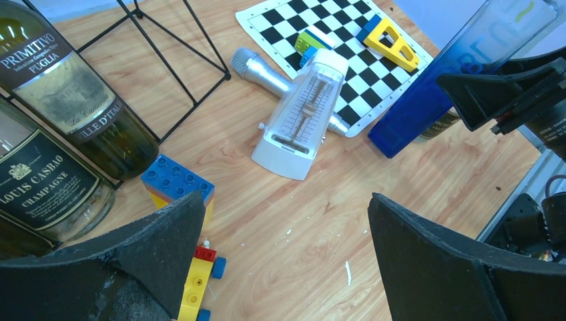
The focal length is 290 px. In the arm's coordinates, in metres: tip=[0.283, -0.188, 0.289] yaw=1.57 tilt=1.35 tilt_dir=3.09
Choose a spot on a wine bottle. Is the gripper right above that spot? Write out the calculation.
Wine bottle: pixel (48, 76)
Going straight down, the gripper lands at: (241, 263)
Error right in the picture ≈ -0.208 m
Error up in the picture ≈ 0.144 m
Picture right, in the arm's axes = (cos(yaw), sin(yaw)) = (cos(1.57), sin(1.57)) = (0.001, 1.000)
Picture up, in the arm's axes = (-sin(yaw), cos(yaw)) = (-1.000, 0.001)
Move = error right × picture right + error up × picture up = -0.208 × (0.001, 1.000) + 0.144 × (-1.000, 0.001) = (-0.144, -0.208) m
Goal = tip + move = (0.283, -0.188) + (-0.144, -0.208) = (0.139, -0.396) m
Distance to move = √((-0.144)² + (-0.208)²) = 0.253 m
Lined up (within 0.02 m)? 0.253 ≥ 0.02, so no
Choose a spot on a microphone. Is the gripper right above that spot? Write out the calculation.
Microphone: pixel (250, 66)
Going straight down, the gripper lands at: (241, 263)
Error right in the picture ≈ -0.012 m, after correcting for the viewing angle (in raw pixels, the point is right of the landing spot)
Error up in the picture ≈ 0.307 m
Picture right, in the arm's axes = (cos(yaw), sin(yaw)) = (cos(1.57), sin(1.57)) = (0.001, 1.000)
Picture up, in the arm's axes = (-sin(yaw), cos(yaw)) = (-1.000, 0.001)
Move = error right × picture right + error up × picture up = -0.012 × (0.001, 1.000) + 0.307 × (-1.000, 0.001) = (-0.307, -0.012) m
Goal = tip + move = (0.283, -0.188) + (-0.307, -0.012) = (-0.024, -0.200) m
Distance to move = √((-0.307)² + (-0.012)²) = 0.307 m
Lined up (within 0.02 m)? 0.307 ≥ 0.02, so no
